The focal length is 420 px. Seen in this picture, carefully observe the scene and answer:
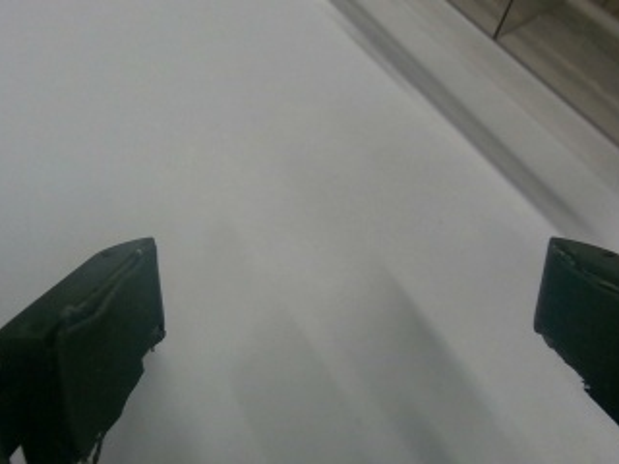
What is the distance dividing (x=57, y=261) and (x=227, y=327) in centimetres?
6.0

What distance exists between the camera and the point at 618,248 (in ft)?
0.519

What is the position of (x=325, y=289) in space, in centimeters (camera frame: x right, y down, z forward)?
(0.6, 1.9, 14.2)

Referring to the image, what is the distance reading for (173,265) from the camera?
0.459 feet

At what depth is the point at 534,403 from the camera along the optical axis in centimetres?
13.3

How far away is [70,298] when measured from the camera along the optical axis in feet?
0.217

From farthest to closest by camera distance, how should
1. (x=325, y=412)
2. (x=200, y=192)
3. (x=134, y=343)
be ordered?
(x=200, y=192)
(x=325, y=412)
(x=134, y=343)

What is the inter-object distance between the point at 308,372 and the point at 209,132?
96 mm

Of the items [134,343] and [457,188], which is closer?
[134,343]

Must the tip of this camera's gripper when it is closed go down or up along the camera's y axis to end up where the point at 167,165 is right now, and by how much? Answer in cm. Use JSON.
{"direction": "up", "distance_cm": 3.1}

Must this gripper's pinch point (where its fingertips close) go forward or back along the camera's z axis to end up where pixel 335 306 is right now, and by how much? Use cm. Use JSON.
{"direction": "forward", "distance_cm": 2.7}

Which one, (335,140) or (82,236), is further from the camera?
(335,140)

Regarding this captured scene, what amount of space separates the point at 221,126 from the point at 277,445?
0.377 feet

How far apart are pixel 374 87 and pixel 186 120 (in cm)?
8.0

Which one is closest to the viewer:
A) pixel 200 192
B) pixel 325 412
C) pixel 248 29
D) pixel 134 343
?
pixel 134 343

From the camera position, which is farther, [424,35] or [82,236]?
[424,35]

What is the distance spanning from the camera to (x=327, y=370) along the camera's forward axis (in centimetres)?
13.1

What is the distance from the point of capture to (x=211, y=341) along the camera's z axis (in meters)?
0.131

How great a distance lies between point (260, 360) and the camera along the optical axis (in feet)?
0.428

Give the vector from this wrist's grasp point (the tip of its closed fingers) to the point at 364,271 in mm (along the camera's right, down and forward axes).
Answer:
(9, 7, 33)

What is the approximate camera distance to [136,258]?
80 mm

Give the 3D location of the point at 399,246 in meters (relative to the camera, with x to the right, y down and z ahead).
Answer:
(0.032, 0.005, 0.151)

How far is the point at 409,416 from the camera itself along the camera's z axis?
0.128 m

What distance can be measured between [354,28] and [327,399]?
0.162 m

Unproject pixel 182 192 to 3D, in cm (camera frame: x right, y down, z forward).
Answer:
(-4.5, -1.4, 15.1)

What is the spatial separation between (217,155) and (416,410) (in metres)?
0.112

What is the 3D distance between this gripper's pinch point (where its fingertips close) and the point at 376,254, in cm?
3.9
